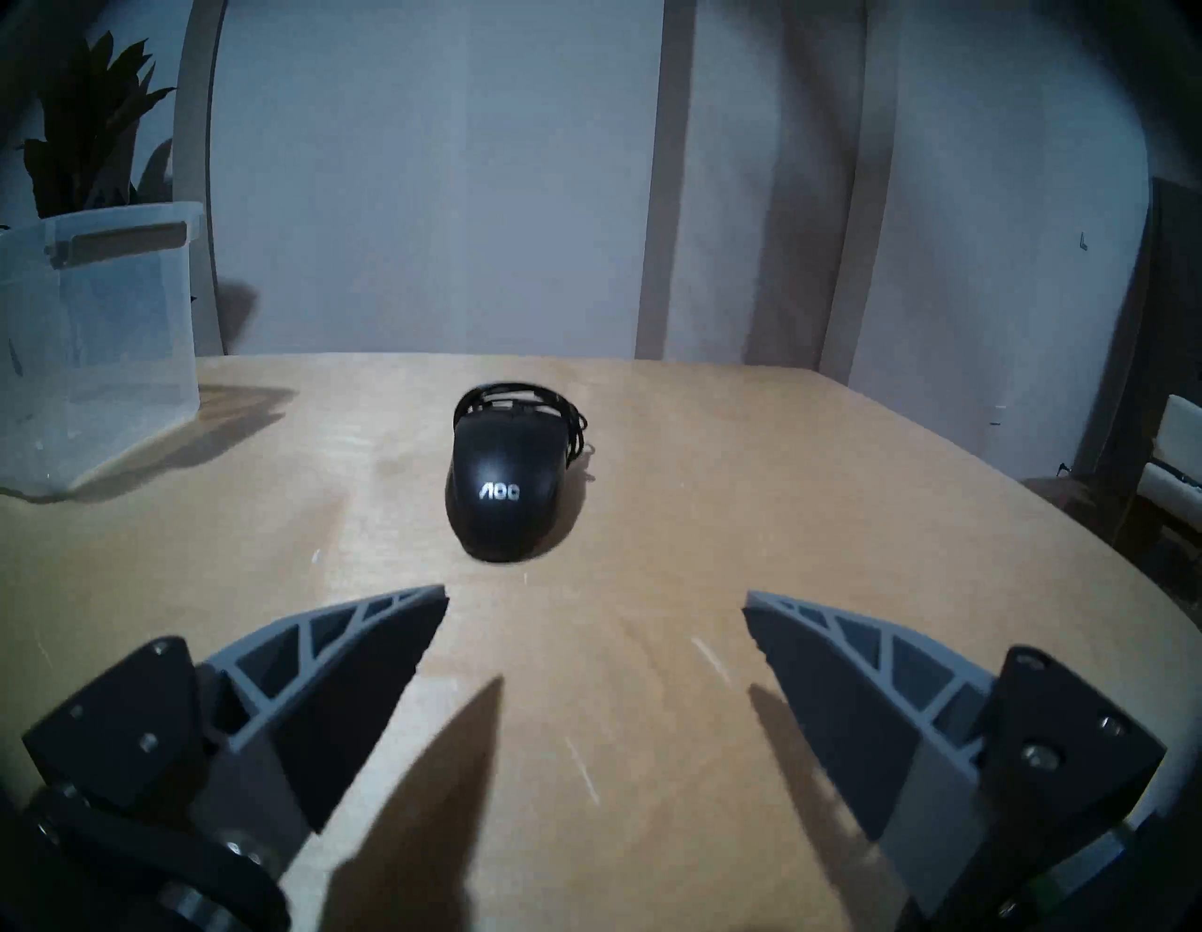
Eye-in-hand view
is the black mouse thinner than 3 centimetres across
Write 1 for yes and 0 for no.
0
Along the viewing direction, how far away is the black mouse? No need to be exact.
22 centimetres
